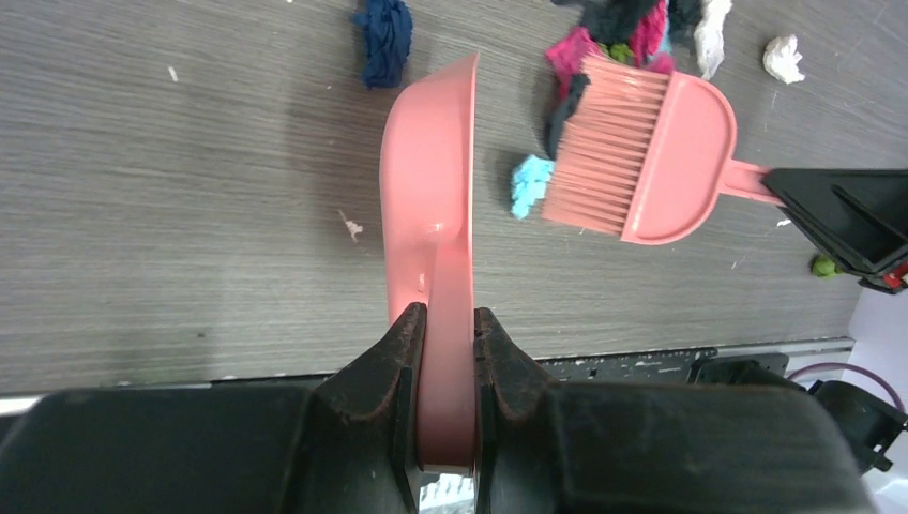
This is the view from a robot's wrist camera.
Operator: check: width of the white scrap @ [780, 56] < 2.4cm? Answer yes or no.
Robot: no
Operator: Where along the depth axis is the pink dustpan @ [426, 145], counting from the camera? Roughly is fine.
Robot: Looks like 16cm.
